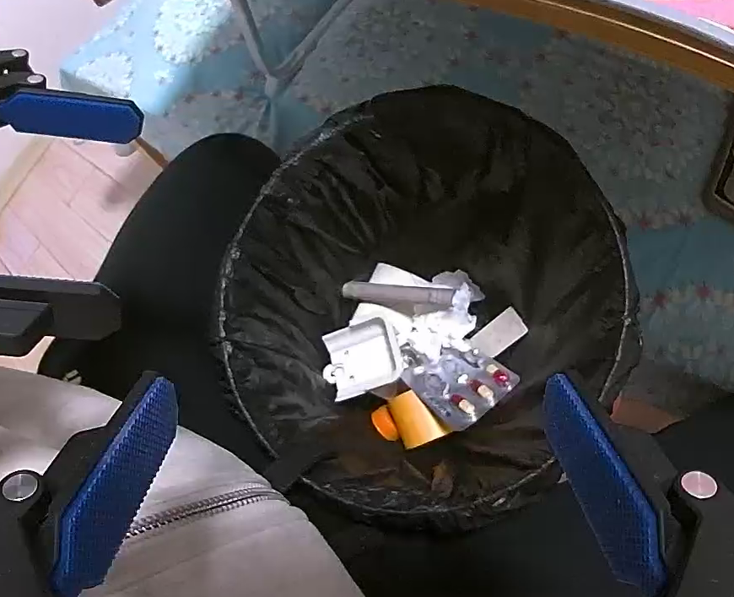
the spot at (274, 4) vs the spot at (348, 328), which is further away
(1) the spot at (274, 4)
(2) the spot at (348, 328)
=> 1
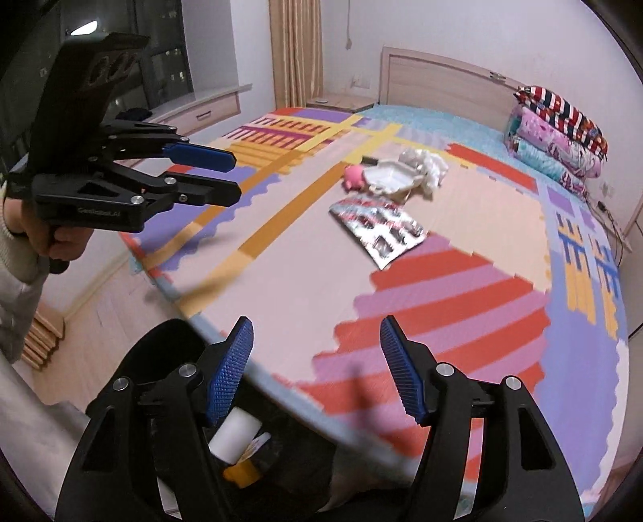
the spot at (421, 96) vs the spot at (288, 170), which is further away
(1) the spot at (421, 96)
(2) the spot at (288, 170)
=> 1
